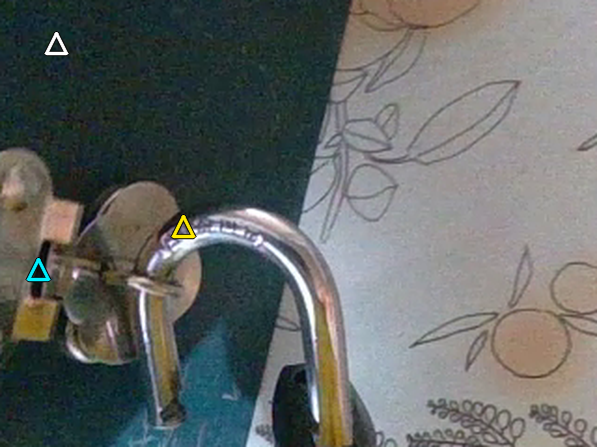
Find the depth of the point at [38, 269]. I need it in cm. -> ~7.6 cm
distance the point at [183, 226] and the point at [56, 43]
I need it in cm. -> ~2.5 cm
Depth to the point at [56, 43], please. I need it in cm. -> ~7.1 cm
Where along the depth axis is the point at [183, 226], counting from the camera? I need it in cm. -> ~8.5 cm
